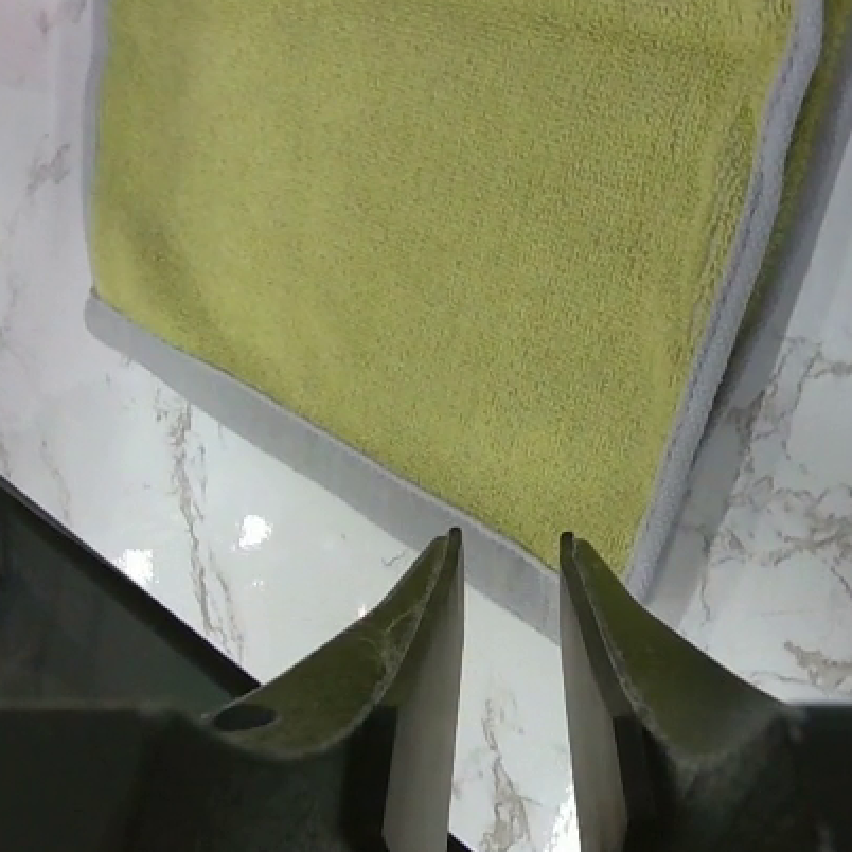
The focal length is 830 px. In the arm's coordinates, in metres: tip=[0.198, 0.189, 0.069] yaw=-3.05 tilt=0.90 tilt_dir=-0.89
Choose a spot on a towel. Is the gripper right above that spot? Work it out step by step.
Towel: at (441, 185)
Where the gripper would land: (638, 502)
Error right in the picture ≈ -0.062 m
Error up in the picture ≈ 0.077 m
Picture right, in the arm's axes = (cos(yaw), sin(yaw)) = (cos(-3.05), sin(-3.05)) = (-0.996, -0.091)
Picture up, in the arm's axes = (-sin(yaw), cos(yaw)) = (0.091, -0.996)
Move = error right * picture right + error up * picture up = -0.062 * (-0.996, -0.091) + 0.077 * (0.091, -0.996) = (0.069, -0.071) m
Target = tip + move = (0.198, 0.189) + (0.069, -0.071) = (0.267, 0.118) m
Length of the move = sqrt(0.069^2 + (-0.071)^2) = 0.099 m
Lined up (within 0.02 m)? 0.099 >= 0.02, so no
